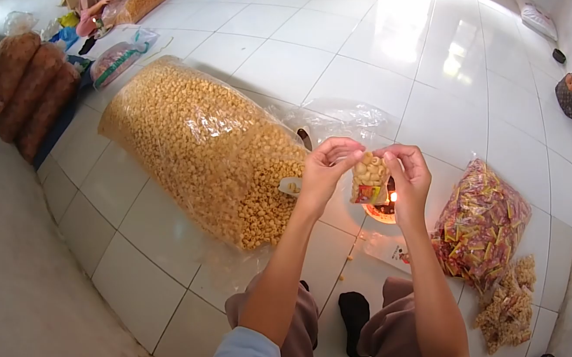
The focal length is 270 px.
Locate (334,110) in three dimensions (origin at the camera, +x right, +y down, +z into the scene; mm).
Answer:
(187, -264, 1004)

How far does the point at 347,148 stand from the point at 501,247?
2.267ft

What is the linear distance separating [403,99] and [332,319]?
0.934 metres

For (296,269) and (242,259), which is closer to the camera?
(296,269)

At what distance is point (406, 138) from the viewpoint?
0.903m

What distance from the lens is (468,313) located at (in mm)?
637

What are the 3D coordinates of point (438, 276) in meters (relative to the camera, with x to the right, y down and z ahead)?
(0.201, 0.133, 0.296)

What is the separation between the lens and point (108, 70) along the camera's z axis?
1.286 metres

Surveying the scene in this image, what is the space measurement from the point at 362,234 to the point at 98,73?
1.716 metres

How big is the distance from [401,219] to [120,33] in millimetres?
2424

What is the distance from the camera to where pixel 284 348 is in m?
0.347

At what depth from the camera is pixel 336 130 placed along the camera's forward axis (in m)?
0.858

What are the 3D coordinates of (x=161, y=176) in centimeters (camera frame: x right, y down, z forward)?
(-38.4, -0.4, 75.8)

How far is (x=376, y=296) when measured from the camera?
68.4cm

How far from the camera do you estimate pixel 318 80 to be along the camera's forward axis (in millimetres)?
1108

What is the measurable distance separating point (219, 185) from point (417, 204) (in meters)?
0.588

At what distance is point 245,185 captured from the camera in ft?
2.636

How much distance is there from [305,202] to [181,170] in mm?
533

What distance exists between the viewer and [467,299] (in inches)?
25.25
